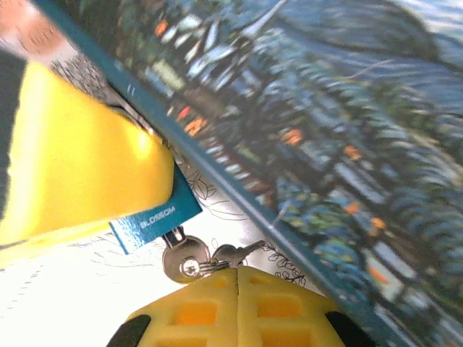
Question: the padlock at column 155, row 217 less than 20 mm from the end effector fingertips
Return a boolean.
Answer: False

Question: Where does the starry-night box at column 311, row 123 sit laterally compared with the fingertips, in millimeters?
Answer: 12 to the right

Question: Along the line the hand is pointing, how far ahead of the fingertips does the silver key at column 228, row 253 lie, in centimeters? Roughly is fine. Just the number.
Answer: 2

